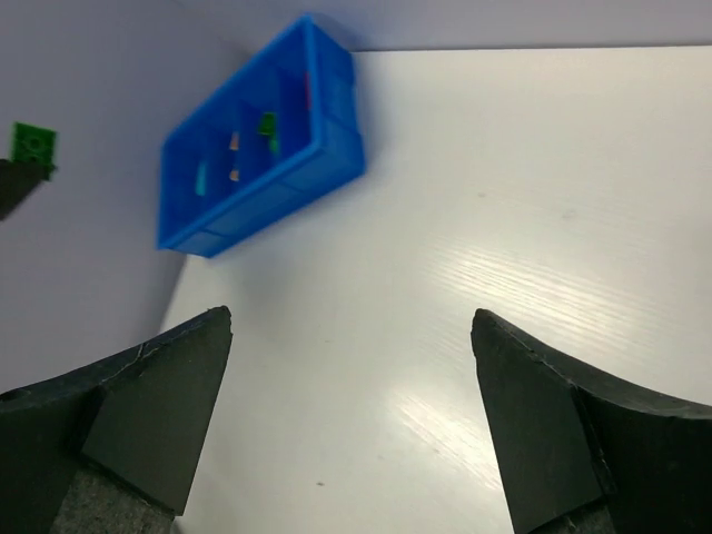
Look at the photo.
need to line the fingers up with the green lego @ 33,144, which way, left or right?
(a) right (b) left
(b)
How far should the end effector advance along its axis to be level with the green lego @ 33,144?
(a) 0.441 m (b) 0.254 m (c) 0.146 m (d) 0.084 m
(b)
